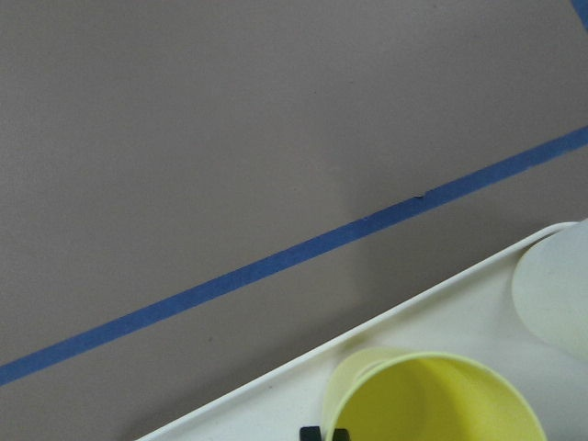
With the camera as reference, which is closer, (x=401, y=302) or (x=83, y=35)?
(x=401, y=302)

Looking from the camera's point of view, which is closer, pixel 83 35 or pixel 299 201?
pixel 299 201

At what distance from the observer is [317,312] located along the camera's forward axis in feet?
0.744

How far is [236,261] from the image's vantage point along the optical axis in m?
0.233

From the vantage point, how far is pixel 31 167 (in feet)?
0.804

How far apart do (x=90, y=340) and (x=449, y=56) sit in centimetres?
25.5

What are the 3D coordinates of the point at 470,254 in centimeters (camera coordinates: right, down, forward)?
(9.4, 1.7, 22.9)

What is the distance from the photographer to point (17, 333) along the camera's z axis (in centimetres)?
23.0

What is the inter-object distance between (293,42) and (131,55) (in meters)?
0.096

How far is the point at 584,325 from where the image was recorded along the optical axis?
0.537ft

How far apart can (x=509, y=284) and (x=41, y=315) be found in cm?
25.1

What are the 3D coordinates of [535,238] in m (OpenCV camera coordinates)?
(0.124, 0.008, 0.220)

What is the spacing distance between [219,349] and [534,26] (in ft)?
0.840

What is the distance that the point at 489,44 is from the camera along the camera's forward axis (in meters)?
0.247

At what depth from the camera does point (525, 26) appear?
0.248 meters

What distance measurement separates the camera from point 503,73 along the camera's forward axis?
0.244 m

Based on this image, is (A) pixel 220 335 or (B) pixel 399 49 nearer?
(A) pixel 220 335

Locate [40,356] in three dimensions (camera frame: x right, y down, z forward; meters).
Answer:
(-0.136, 0.072, 0.228)

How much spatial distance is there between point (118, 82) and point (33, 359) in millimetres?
162

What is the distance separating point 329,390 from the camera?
21.5cm

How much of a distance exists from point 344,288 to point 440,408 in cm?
7.7
